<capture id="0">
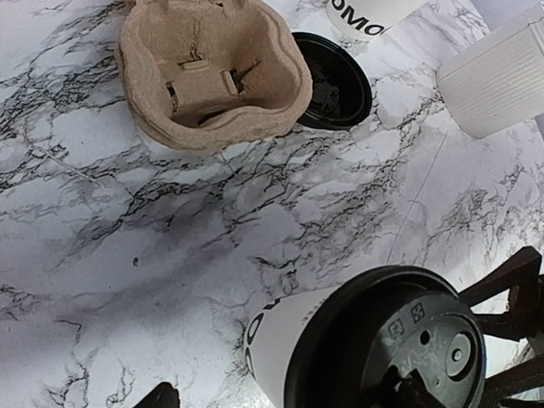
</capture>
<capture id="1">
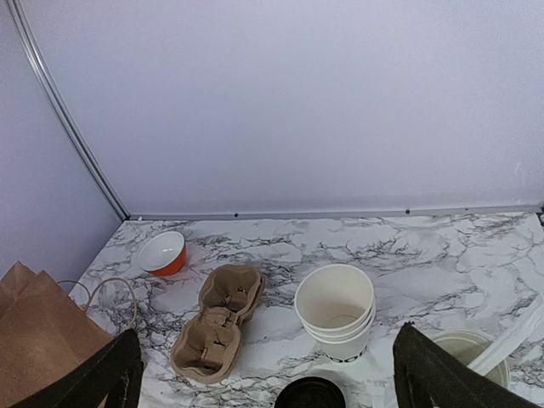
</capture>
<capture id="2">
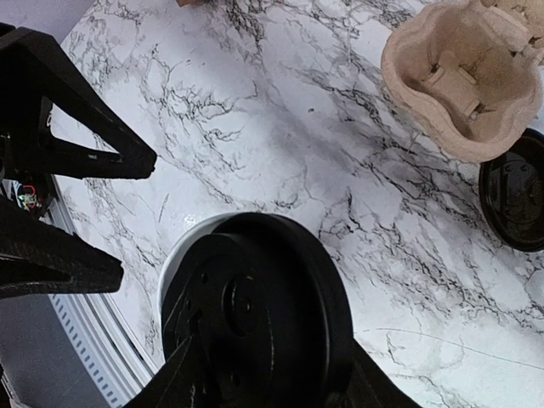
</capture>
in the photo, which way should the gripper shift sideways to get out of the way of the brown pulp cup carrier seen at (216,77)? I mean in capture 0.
right

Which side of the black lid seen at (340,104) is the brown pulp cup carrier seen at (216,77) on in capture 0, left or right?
left

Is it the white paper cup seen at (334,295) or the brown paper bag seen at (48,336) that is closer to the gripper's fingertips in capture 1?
white paper cup

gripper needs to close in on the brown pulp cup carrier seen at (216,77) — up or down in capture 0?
up

